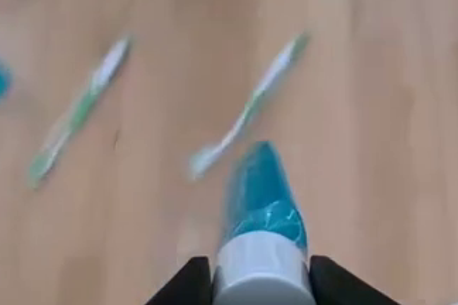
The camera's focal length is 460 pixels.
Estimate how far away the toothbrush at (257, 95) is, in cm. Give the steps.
Physical size ≈ 18.6 cm
Edges: (191, 174), (307, 37)
Apparent size = √((307 − 191)² + (174 − 37)²) = 180 px
Depth = focal length × physical size / apparent size = 460 × 18.6 / 180 = 47.5 cm
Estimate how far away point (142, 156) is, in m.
0.469
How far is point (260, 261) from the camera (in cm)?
9.3
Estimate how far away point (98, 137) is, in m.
0.483
